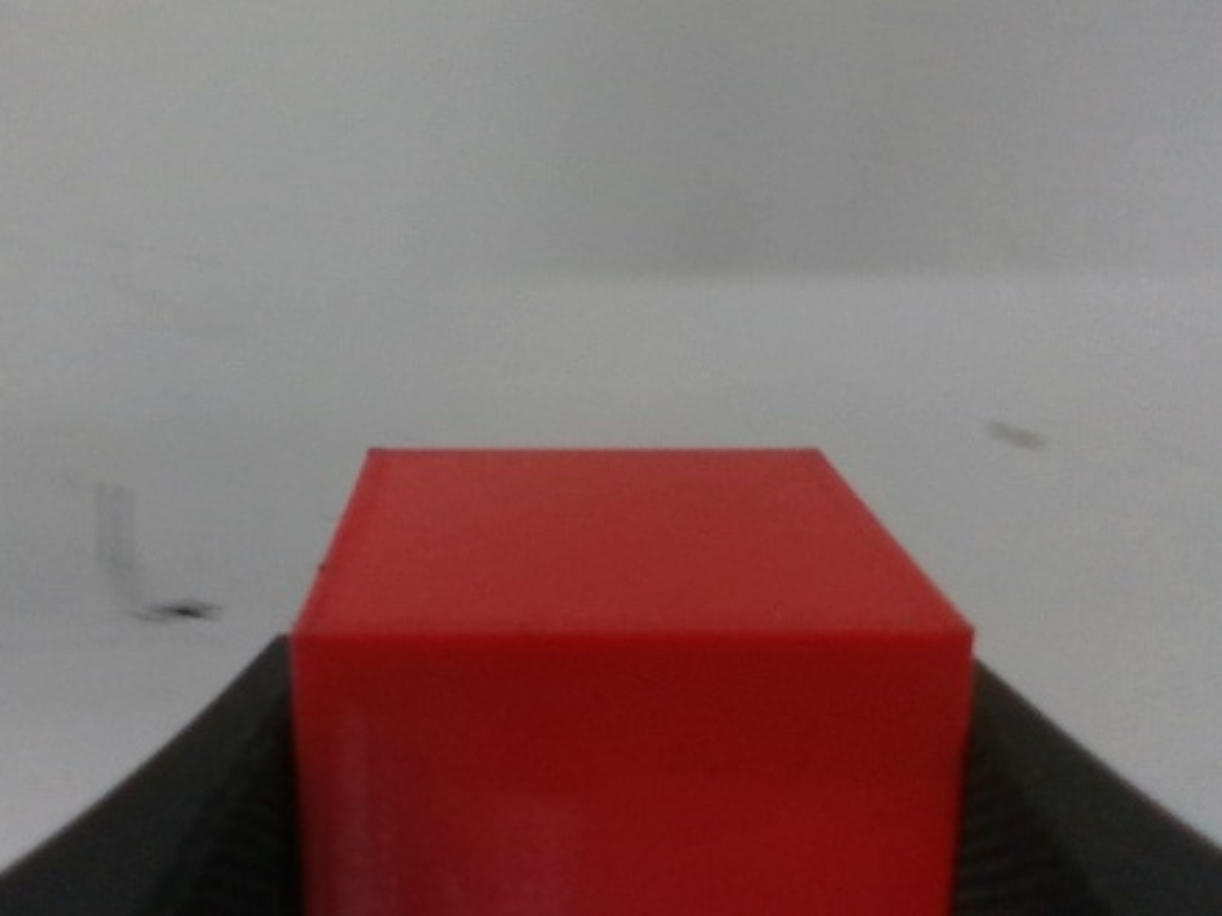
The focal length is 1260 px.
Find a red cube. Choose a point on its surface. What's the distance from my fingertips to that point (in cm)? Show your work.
Where the fingertips would meet: at (608, 748), depth ~ 11.9 cm
Red cube: at (633, 647), depth ~ 9.5 cm
Ahead = object depth - fingertip depth = 9.5 - 11.9 = -2.4 cm
Right of the fingertips ~ 0.1 cm
Down from the fingertips ~ -1.4 cm
Distance = sqrt(ahead**2 + right**2 + down**2) = sqrt((-2.4)**2 + 0.1**2 + (-1.4)**2) = 2.8 cm
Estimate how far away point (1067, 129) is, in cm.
20.5
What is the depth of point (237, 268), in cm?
20.8
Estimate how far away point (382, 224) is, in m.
0.207
